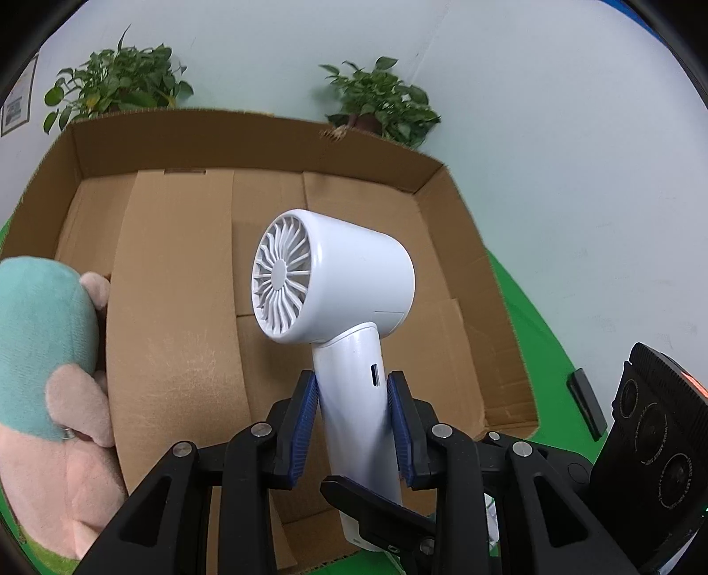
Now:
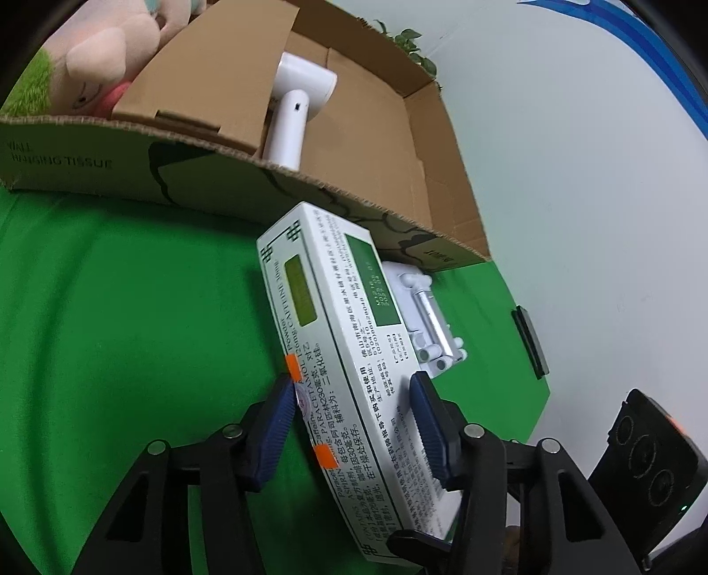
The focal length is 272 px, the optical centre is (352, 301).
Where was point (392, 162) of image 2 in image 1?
[425, 341]
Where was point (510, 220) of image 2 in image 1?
[552, 264]
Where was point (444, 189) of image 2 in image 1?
[487, 346]
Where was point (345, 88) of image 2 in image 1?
hidden
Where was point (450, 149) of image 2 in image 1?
[489, 290]
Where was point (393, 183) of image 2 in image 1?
[431, 374]
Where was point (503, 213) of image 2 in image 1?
[544, 258]
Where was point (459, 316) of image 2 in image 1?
hidden
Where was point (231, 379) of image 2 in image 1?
out of view
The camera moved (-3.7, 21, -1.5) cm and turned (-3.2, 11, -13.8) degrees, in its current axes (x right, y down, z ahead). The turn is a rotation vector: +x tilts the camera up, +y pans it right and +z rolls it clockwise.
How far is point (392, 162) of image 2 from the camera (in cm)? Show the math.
Match in image 1: (425, 341)
Lens distortion: too large to triangulate
Depth ≈ 30.4 cm
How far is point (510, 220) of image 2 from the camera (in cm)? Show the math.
Match in image 1: (552, 264)
Lens distortion: too large to triangulate
Depth ≈ 62.9 cm
